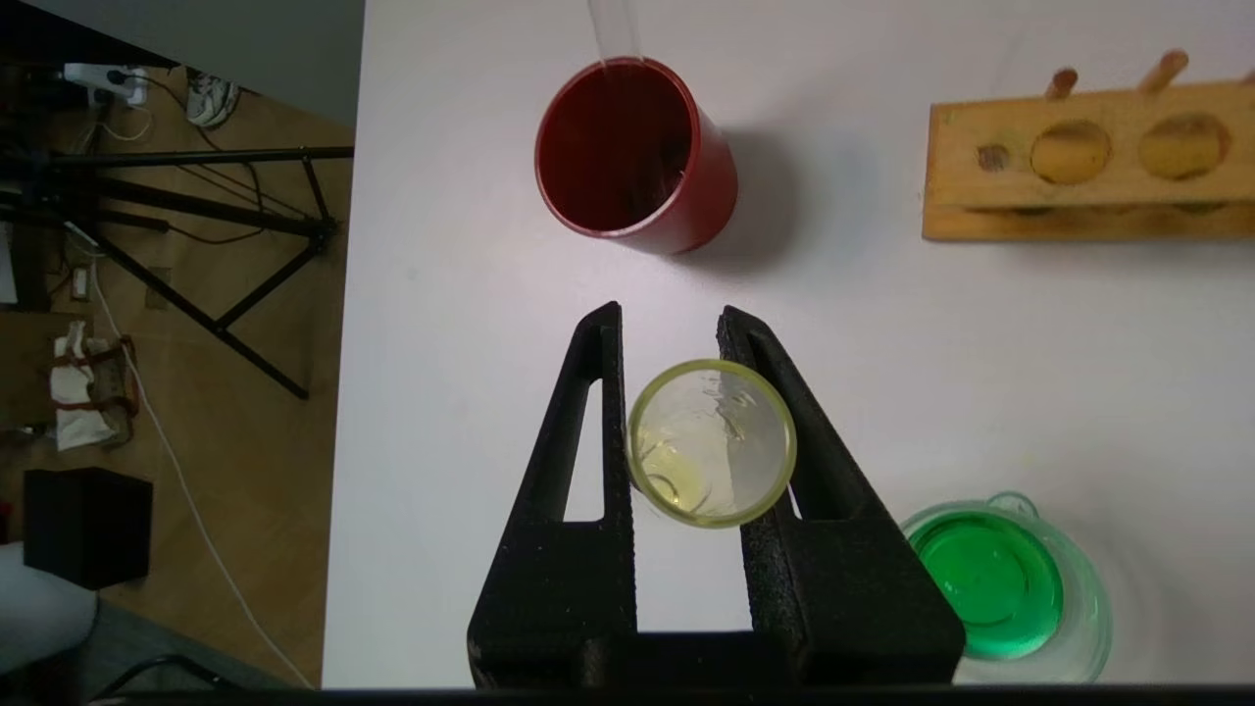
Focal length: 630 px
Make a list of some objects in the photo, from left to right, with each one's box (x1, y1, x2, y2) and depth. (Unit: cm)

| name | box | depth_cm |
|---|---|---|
| black tripod | [0, 147, 353, 399] | 104.5 |
| black box | [24, 468, 153, 590] | 183.7 |
| white power strip | [63, 63, 148, 107] | 196.6 |
| white power strip | [70, 266, 89, 302] | 214.1 |
| shoe | [186, 68, 239, 128] | 174.2 |
| red plastic cup | [535, 57, 738, 254] | 35.3 |
| wooden test tube rack | [923, 50, 1255, 241] | 20.8 |

